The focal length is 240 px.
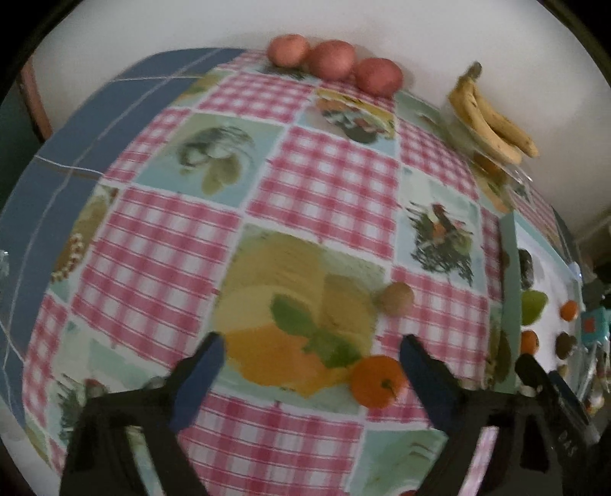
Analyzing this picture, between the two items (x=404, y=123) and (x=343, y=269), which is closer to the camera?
(x=343, y=269)

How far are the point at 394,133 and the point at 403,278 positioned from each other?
19.2cm

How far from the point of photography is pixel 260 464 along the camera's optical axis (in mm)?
110

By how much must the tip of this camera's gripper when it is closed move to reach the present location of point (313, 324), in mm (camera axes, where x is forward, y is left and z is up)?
(22, -3, -2)

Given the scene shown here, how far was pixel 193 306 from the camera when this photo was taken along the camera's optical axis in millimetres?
140

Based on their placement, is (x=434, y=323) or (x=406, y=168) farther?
(x=406, y=168)

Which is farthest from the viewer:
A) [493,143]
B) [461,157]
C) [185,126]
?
[461,157]

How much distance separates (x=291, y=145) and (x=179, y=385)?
0.215 metres

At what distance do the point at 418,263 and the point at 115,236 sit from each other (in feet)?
0.842

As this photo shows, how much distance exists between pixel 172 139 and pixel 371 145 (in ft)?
0.701

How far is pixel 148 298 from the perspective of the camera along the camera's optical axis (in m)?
0.134

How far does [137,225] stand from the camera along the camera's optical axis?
0.149 meters

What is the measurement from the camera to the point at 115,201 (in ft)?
0.495

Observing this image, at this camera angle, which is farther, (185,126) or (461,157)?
(461,157)

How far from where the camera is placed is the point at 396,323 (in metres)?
0.164

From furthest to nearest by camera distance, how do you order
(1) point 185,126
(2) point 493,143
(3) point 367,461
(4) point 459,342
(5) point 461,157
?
(5) point 461,157 → (2) point 493,143 → (1) point 185,126 → (4) point 459,342 → (3) point 367,461

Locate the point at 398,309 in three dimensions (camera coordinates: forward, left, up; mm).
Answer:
(151, -61, -28)

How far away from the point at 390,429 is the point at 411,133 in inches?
13.14

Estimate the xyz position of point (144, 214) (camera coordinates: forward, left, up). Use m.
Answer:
(0.153, 0.135, 0.044)

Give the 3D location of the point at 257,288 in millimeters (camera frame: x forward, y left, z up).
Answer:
(154, 35, -14)

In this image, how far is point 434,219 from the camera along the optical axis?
0.686 feet

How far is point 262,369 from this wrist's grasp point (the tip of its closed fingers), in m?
0.041

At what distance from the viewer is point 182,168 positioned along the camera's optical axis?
0.175 meters

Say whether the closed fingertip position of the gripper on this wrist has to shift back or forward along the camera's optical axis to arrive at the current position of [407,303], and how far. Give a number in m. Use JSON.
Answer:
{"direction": "forward", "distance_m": 0.020}

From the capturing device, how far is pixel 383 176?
21.3 centimetres

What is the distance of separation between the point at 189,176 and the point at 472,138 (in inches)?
13.98

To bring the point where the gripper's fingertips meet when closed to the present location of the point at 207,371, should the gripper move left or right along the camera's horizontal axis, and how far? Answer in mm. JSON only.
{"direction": "left", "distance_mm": 42}
